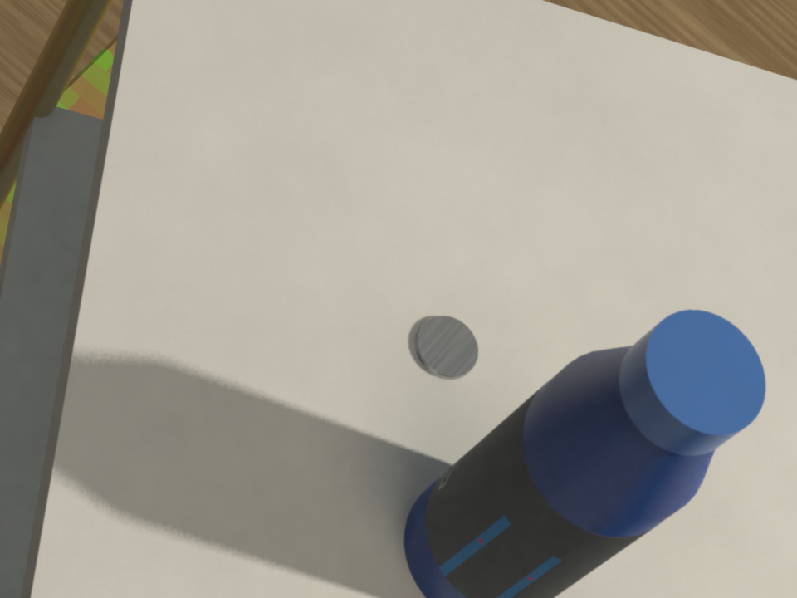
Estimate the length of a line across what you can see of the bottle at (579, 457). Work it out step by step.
Actual span: about 4.2 cm
Edges: (533, 393), (637, 539)
Apparent span = sqrt((637 - 533)^2 + (539 - 393)^2) = 179 px
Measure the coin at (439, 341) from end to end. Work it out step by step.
Actual span: about 1.8 cm
Edges: (422, 324), (469, 370)
Apparent span = sqrt((469 - 422)^2 + (370 - 324)^2) = 66 px
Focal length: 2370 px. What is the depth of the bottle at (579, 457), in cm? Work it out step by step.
Distance from the camera = focal length * actual span / apparent span = 2370 * 4.2 / 179 = 55.6 cm
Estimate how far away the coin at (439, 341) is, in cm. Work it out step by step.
Distance from the camera = focal length * actual span / apparent span = 2370 * 1.8 / 66 = 64.6 cm
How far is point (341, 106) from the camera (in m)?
0.671
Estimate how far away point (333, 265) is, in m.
0.648
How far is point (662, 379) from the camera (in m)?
0.519
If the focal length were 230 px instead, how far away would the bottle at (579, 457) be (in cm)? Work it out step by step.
Distance from the camera = focal length * actual span / apparent span = 230 * 4.2 / 179 = 5.4 cm
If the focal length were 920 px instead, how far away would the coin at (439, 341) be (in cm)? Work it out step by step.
Distance from the camera = focal length * actual span / apparent span = 920 * 1.8 / 66 = 25.1 cm
